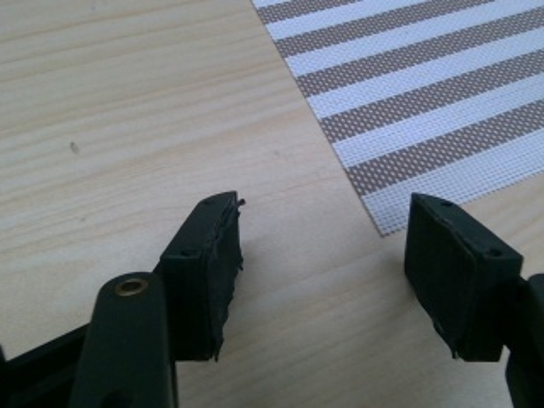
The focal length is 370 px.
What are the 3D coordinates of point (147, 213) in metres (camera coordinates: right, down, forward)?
(-0.039, 0.003, 0.117)

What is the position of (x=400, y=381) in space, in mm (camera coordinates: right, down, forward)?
(33, 46, 92)

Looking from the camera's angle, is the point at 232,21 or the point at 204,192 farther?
the point at 232,21

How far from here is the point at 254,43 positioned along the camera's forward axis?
152 mm

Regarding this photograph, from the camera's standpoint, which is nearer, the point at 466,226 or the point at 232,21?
the point at 466,226

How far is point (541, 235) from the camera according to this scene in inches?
4.28

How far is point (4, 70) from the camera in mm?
148

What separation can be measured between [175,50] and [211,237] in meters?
0.107

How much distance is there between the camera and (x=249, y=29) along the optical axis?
156 millimetres

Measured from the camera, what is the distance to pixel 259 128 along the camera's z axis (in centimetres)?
13.1

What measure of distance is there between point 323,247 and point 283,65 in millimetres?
78

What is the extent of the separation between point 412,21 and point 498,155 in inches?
2.91

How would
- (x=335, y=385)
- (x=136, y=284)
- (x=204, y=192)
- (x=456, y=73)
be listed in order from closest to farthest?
(x=136, y=284)
(x=335, y=385)
(x=204, y=192)
(x=456, y=73)

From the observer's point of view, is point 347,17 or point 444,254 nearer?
point 444,254

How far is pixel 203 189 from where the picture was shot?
0.120 m

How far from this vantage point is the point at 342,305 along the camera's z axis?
10.2cm

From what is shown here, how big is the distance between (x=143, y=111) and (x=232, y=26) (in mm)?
55

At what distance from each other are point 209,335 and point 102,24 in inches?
5.80

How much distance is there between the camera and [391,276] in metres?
0.105

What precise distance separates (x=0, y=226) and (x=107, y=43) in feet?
0.275

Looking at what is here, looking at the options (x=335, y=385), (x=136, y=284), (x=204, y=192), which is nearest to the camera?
(x=136, y=284)

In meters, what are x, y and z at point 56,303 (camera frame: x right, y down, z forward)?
(-0.060, 0.028, 0.105)

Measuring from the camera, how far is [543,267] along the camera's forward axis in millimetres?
103
